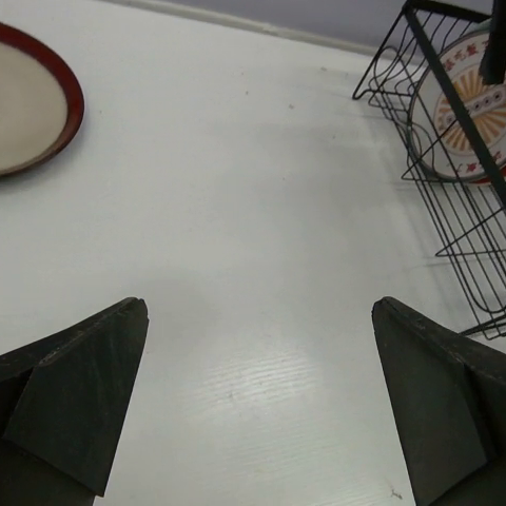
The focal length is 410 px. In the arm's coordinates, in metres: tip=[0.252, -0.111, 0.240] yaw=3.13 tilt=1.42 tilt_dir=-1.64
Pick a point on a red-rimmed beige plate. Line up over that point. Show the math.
Red-rimmed beige plate: pixel (10, 97)
Going straight down, the gripper lands at: (167, 410)
Error right in the picture ≈ -0.189 m
Error up in the picture ≈ 0.276 m
Picture right, in the arm's axes = (cos(yaw), sin(yaw)) = (cos(3.13), sin(3.13)) = (-1.000, 0.012)
Picture up, in the arm's axes = (-sin(yaw), cos(yaw)) = (-0.012, -1.000)
Move = error right * picture right + error up * picture up = -0.189 * (-1.000, 0.012) + 0.276 * (-0.012, -1.000) = (0.186, -0.278) m
Goal = tip + move = (0.252, -0.111) + (0.186, -0.278) = (0.438, -0.389) m
Length of the move = sqrt(0.186^2 + (-0.278)^2) = 0.334 m
Lined up to begin with (within 0.02 m)? 0.334 >= 0.02, so no
